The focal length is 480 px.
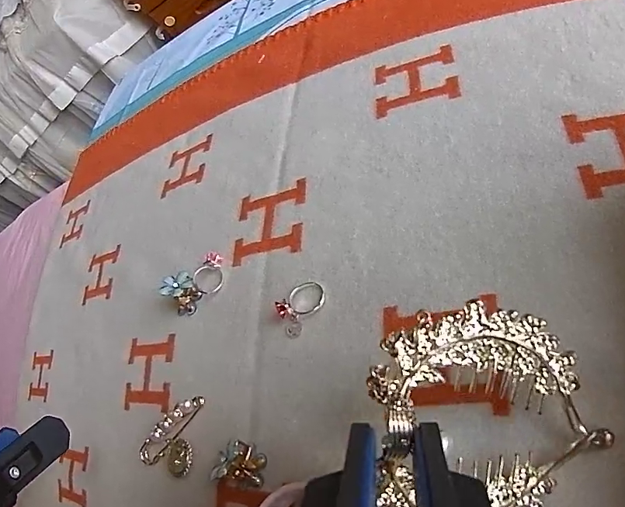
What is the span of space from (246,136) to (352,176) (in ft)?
0.339

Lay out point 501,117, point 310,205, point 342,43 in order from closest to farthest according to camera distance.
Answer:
point 501,117
point 310,205
point 342,43

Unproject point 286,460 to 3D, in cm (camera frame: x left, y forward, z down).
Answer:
(1.2, 18.0, 8.3)

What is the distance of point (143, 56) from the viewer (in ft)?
4.142

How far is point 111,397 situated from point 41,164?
158.8 cm

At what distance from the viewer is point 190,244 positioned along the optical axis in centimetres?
28.3

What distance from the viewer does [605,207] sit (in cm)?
14.9

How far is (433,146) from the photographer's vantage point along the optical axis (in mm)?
207

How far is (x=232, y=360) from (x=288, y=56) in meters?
0.217

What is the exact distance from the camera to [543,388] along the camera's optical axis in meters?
0.129

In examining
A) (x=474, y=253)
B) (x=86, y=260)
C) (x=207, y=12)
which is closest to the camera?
(x=474, y=253)

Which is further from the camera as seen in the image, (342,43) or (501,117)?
(342,43)

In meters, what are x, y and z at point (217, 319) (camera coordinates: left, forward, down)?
(0.050, 0.240, 0.033)

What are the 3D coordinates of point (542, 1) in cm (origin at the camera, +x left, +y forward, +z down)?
(-11.8, 21.3, -14.4)

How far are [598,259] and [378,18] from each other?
0.218 m

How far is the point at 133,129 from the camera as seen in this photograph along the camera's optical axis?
1.415 feet

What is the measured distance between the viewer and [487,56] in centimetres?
21.5

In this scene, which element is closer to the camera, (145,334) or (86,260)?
(145,334)

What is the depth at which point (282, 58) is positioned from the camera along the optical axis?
324 millimetres

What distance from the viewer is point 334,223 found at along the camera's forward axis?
0.221 m

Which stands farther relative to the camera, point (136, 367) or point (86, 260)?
point (86, 260)

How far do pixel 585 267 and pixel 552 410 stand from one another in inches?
2.04

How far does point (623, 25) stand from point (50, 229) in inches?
36.52
